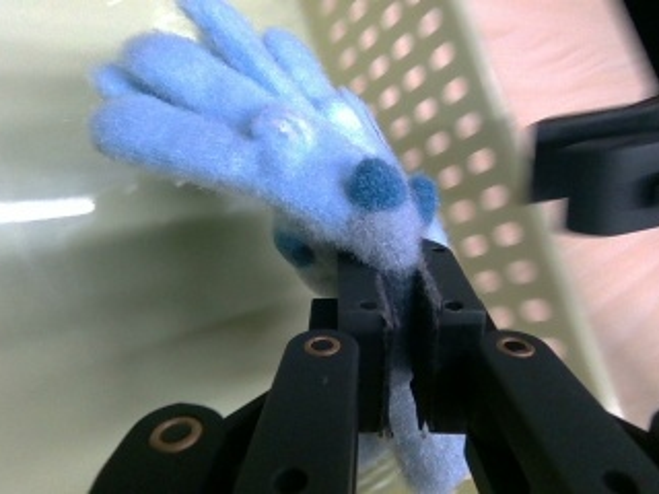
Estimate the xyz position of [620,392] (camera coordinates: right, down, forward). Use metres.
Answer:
(0.203, 0.101, 0.299)

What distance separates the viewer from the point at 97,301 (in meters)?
0.15

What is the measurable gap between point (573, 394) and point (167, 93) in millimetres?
88

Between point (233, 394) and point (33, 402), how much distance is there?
62 millimetres

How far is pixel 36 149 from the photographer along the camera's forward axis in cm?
15.5

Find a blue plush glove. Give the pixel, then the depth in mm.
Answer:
(266, 145), 86 mm

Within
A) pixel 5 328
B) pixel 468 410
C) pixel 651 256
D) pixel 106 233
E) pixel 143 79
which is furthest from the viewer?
pixel 651 256

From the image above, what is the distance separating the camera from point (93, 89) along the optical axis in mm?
169

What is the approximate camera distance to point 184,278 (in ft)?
0.56

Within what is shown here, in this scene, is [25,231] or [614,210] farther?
[25,231]

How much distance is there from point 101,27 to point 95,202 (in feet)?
0.23

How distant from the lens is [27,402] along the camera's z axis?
0.14m

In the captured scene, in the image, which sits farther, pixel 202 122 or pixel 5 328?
pixel 5 328

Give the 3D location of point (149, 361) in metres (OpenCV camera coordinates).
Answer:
(-0.062, 0.039, 0.157)

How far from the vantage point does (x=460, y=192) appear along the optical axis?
180mm

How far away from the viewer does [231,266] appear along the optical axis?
18.0 centimetres

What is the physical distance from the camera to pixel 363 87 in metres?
0.21

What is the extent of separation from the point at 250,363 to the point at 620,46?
54.5 cm
